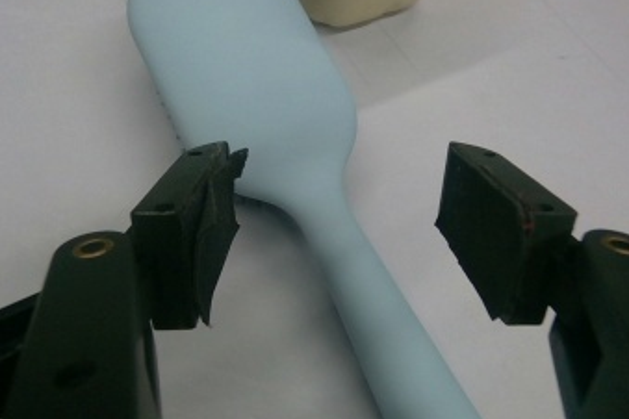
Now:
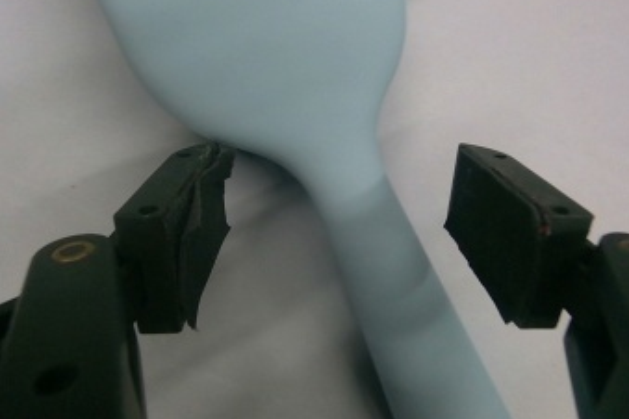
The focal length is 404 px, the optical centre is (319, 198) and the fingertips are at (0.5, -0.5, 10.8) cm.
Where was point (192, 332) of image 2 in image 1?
[205, 330]
